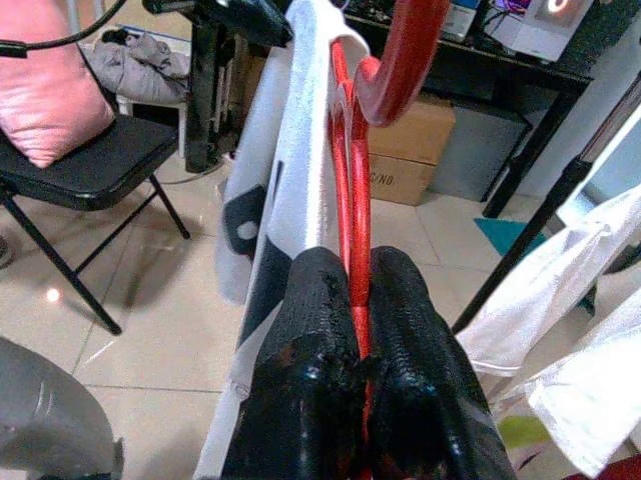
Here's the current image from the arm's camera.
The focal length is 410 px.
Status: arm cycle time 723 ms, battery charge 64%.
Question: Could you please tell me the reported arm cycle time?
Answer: The reported arm cycle time is 723 ms.

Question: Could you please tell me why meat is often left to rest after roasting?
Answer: Resting helps the meat hold on to its juices when it is carved.

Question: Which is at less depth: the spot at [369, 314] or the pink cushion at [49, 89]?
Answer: the spot at [369, 314]

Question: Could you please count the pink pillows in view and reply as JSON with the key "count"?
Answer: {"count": 1}

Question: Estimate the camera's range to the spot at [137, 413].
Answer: around 86.8 centimeters

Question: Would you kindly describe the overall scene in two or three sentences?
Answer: This is an indoor room with a light tiled floor, where a dark gripper reaches toward a hook-shaped item with pale fabric hanging beside it. Seating is on the left, and more white fabric hangs on the right. Cardboard boxes and a dark table stand in the background.

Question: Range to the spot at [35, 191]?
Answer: around 84.8 centimeters

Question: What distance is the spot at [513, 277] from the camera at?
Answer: around 53.2 centimeters

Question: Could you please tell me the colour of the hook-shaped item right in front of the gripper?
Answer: The hook-shaped item is red.

